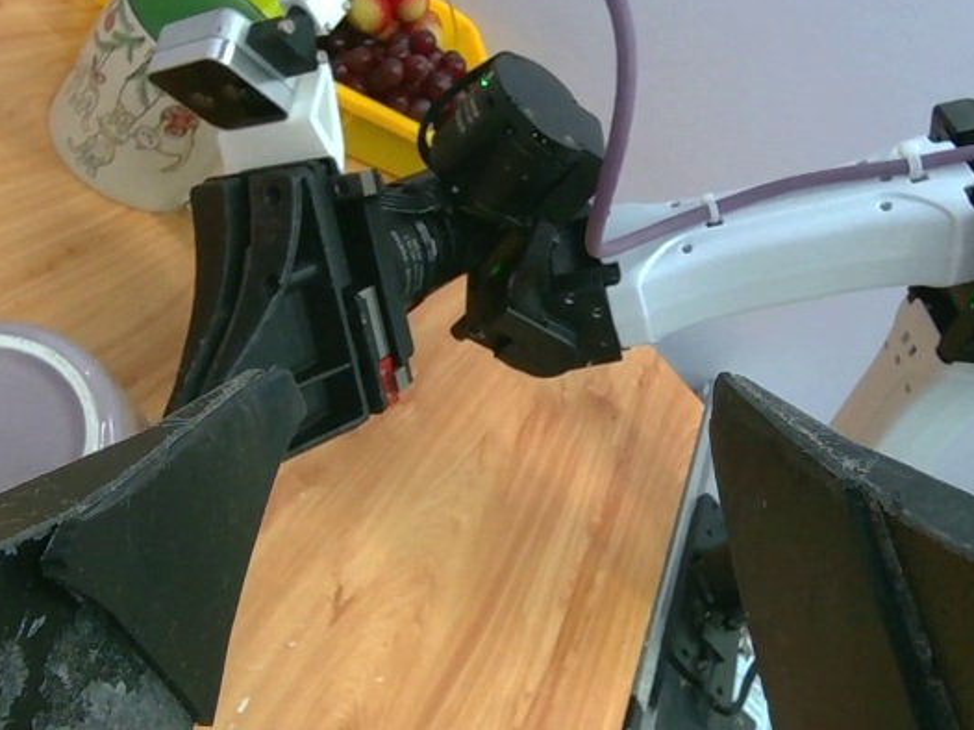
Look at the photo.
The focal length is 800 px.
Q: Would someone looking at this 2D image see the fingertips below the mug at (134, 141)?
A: Yes.
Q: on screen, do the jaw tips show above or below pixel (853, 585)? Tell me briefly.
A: The jaw tips appear above pixel (853, 585) in the image.
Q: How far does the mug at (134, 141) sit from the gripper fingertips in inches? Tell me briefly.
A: The mug at (134, 141) sits 14.7 in from the gripper's fingertips.
